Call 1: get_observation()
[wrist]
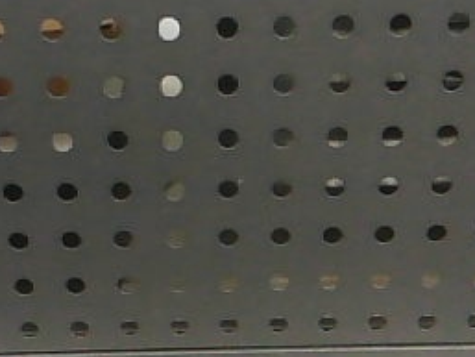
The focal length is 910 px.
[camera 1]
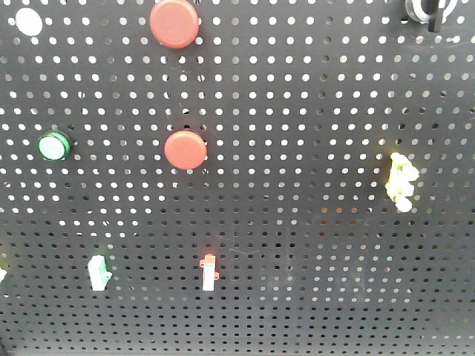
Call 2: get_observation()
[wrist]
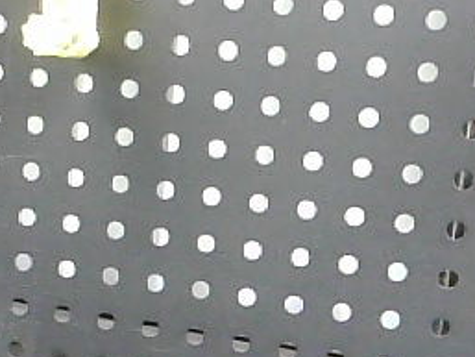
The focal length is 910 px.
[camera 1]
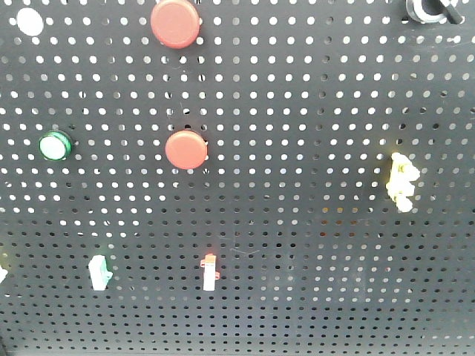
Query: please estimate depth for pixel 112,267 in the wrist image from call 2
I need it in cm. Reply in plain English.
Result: The camera is 32.1 cm from pixel 112,267 in the wrist image from call 2.
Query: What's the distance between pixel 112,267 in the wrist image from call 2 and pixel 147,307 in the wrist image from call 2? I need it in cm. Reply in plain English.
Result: Roughly 1.9 cm.
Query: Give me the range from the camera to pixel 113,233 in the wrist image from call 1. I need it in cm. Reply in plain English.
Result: It's about 27.8 cm away.
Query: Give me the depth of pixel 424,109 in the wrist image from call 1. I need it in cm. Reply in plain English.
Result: It's 26.6 cm away.
